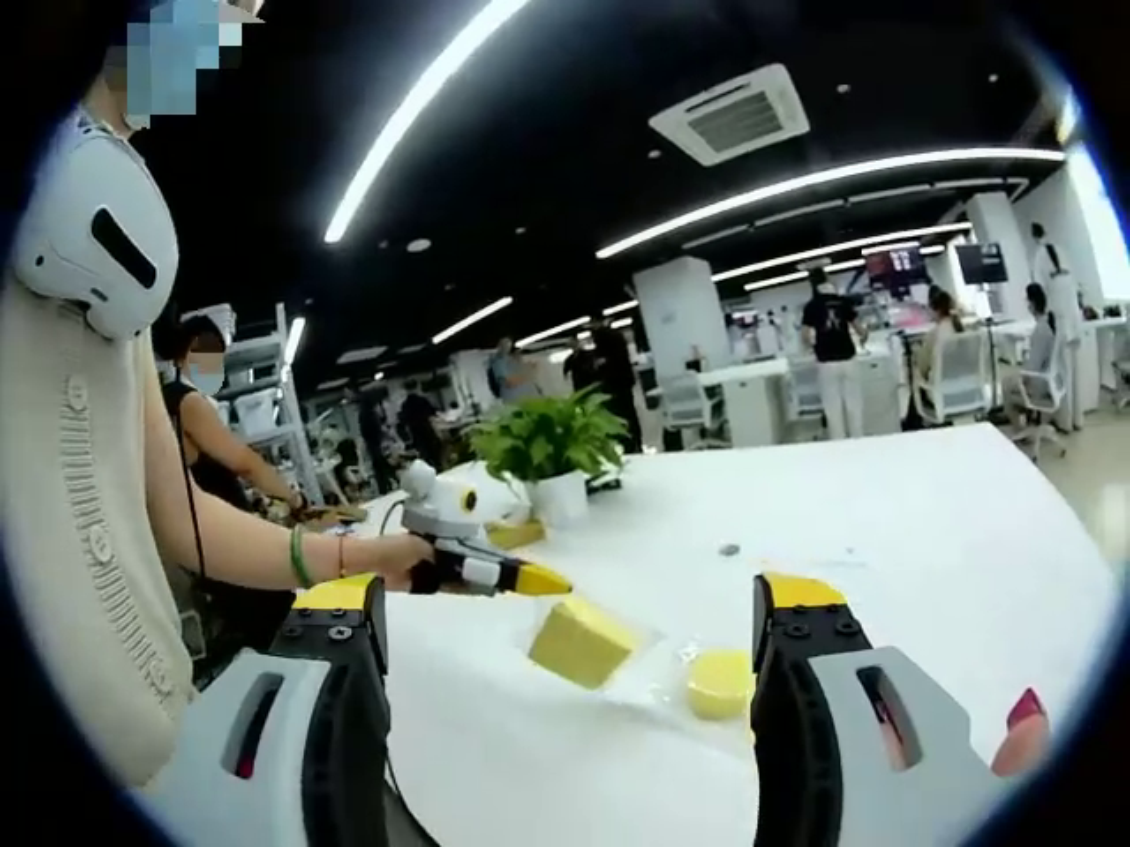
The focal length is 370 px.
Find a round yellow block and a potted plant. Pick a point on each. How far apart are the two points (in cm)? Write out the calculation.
Round yellow block: at (719, 687), depth ≈ 26.2 cm
Potted plant: at (555, 442), depth ≈ 83.8 cm
Gap across the image ≈ 26.1 cm
Depth gap = 83.8 − 26.2 = 57.6 cm
Distance = √(gap across the image² + depth gap²) = √(26.1² + 57.6²) = 63.2 cm
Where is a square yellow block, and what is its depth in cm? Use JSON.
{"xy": [583, 643], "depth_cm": 29.4}
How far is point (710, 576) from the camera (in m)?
0.513
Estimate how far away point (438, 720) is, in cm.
31.6
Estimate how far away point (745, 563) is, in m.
0.509
